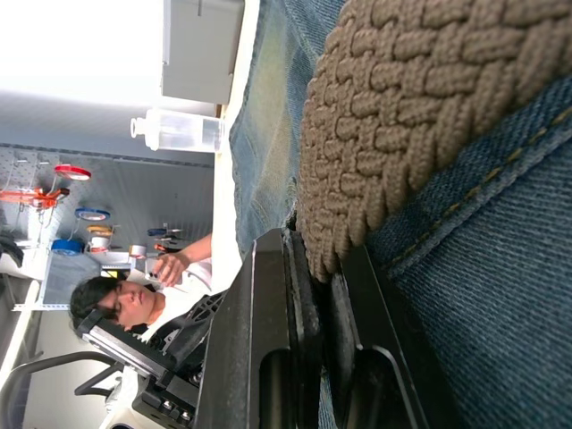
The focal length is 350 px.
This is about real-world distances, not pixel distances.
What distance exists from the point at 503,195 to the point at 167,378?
0.586 feet

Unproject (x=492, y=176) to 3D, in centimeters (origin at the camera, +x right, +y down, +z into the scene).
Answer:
(4.1, -0.7, 6.9)

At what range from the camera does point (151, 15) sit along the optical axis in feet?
2.358

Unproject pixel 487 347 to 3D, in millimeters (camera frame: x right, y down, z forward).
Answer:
(40, 26, 69)

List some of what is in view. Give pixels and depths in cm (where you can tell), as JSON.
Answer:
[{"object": "woven strap", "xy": [402, 108], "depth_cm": 5.6}, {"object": "person", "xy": [117, 304]}]

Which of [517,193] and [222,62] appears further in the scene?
[222,62]

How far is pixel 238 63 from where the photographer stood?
666 millimetres

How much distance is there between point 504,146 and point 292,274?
0.048 m

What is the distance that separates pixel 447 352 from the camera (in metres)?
0.076

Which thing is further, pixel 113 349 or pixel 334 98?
pixel 113 349

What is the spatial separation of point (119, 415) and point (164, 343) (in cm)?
4.0

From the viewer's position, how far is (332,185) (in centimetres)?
6.6

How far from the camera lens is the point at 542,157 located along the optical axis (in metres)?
0.062

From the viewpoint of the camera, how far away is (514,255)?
0.066 meters

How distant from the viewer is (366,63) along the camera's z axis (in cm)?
6.1

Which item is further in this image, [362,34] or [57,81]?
[57,81]

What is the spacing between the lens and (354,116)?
6.3cm
